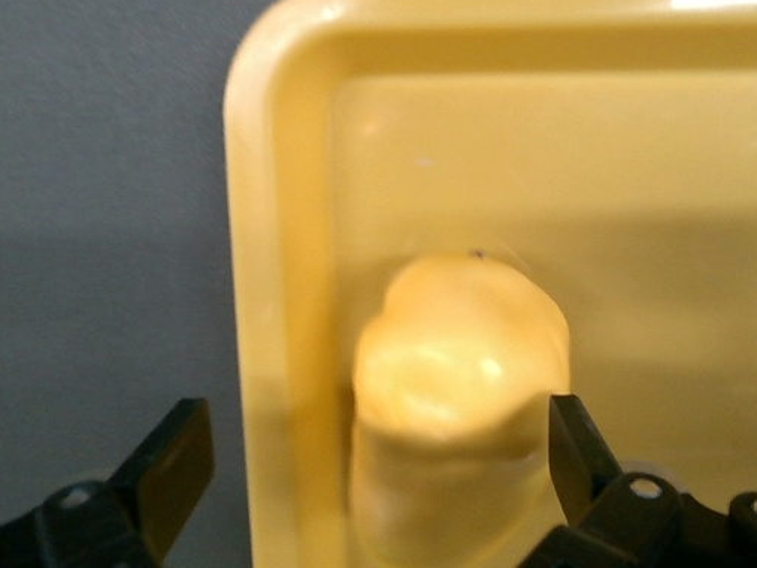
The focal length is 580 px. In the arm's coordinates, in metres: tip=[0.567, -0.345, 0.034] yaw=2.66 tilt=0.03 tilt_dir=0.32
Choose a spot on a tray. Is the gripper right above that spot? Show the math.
Tray: pixel (660, 141)
Going straight down, the gripper lands at: (381, 434)
Gap right in the image ≈ 0.090 m
Gap up in the image ≈ 0.082 m
Image right, in the arm's axes = (cos(yaw), sin(yaw)) = (cos(2.66), sin(2.66)) = (-0.886, 0.463)
Image up, in the arm's axes = (-sin(yaw), cos(yaw)) = (-0.463, -0.886)
Move = gap right · image right + gap up · image up = 0.090 · (-0.886, 0.463) + 0.082 · (-0.463, -0.886) = (-0.118, -0.031) m
Goal = tip + move = (0.567, -0.345) + (-0.118, -0.031) = (0.449, -0.376) m
Length of the move = √((-0.118)² + (-0.031)²) = 0.122 m
Lined up (within 0.02 m)? 0.122 ≥ 0.02, so no
